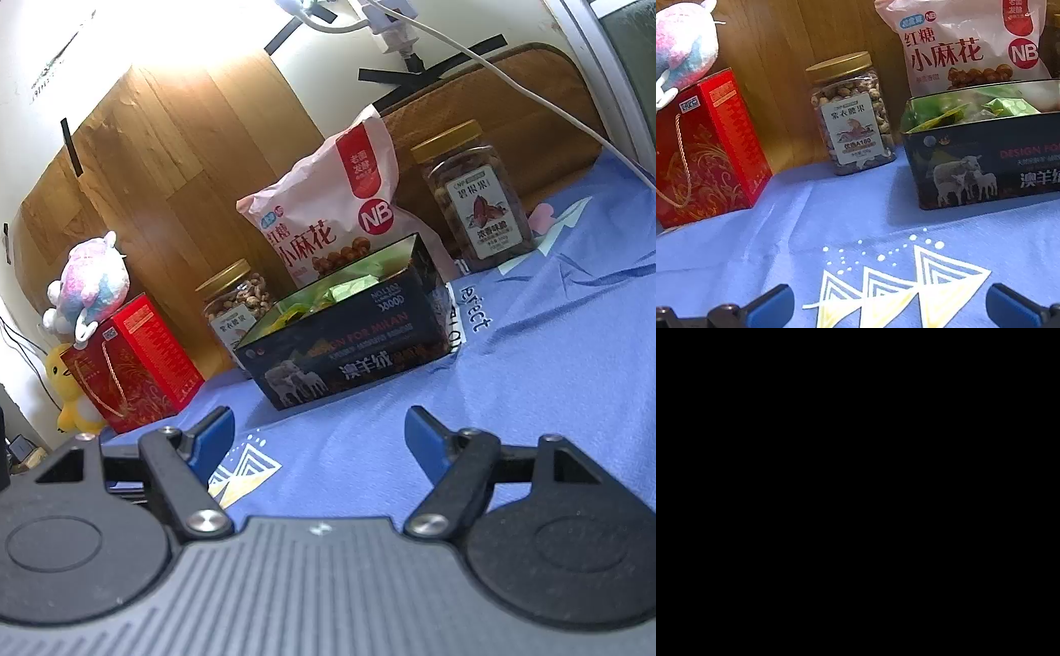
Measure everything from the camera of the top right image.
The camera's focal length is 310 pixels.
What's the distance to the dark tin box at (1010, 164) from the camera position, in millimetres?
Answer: 257
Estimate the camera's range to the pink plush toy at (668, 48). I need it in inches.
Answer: 12.7
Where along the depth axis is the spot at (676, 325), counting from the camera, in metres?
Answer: 0.075
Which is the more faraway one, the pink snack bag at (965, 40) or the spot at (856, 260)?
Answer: pink snack bag at (965, 40)
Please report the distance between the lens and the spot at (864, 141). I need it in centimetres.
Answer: 41.2
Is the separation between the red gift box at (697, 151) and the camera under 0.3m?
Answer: No
